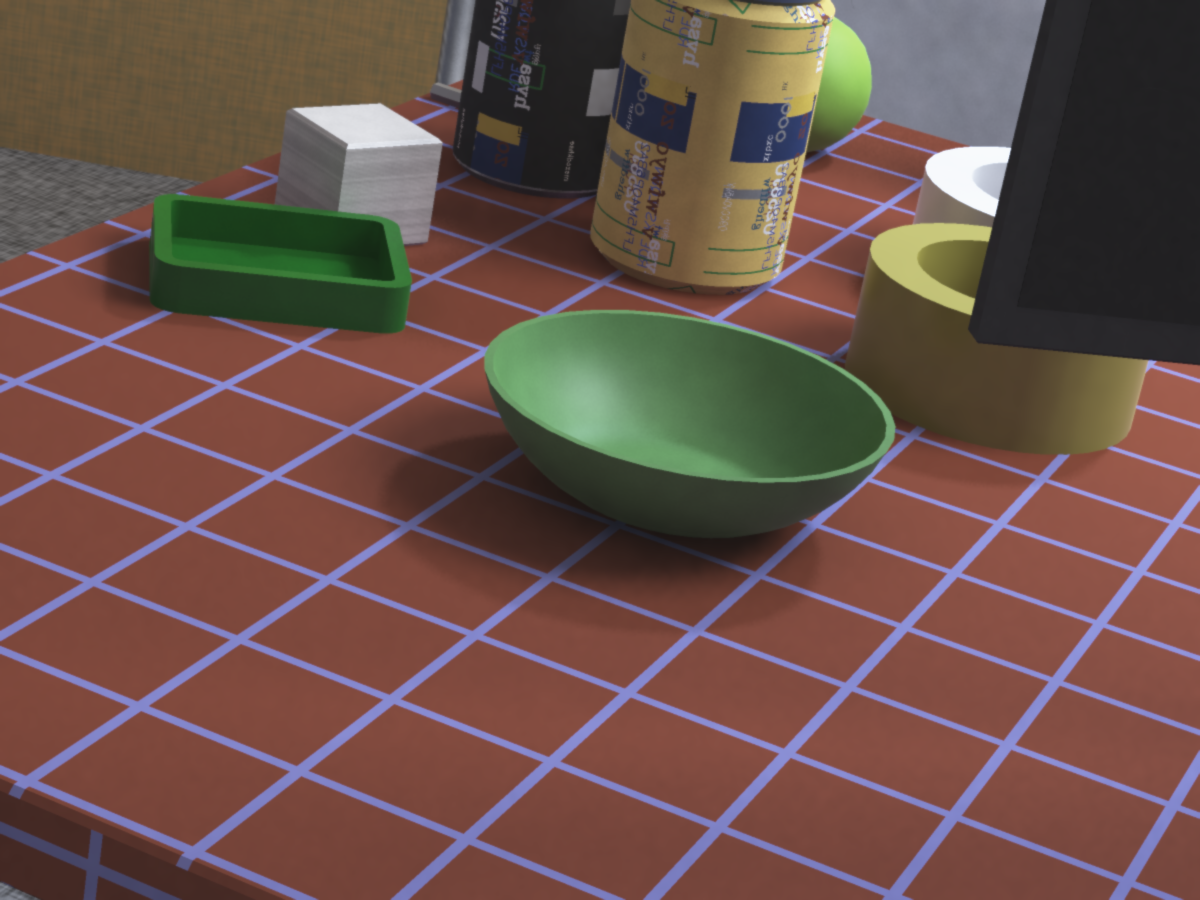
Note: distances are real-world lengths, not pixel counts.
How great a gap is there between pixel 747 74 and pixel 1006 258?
1.173 feet

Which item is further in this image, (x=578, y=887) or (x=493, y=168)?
(x=493, y=168)

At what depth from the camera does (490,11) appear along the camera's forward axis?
46.21 inches

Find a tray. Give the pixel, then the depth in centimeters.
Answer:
(278,264), 106.0 centimeters

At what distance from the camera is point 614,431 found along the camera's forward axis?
96.0 cm

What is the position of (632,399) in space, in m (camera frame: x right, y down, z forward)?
(0.011, -0.018, 0.970)

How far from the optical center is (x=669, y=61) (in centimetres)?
108.0

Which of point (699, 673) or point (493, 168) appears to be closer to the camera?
point (699, 673)

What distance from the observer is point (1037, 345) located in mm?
746

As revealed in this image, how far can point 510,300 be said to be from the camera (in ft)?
3.528

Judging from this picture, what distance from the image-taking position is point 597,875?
2.330 ft

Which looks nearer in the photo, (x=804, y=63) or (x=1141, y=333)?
(x=1141, y=333)

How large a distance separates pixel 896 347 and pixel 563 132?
0.220m

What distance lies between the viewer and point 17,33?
3752mm

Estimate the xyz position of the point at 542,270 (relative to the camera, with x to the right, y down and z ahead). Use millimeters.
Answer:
(-23, -72, 1112)

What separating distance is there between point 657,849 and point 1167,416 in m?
0.425

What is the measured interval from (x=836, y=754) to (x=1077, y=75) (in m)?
0.205

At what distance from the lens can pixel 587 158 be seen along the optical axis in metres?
1.190
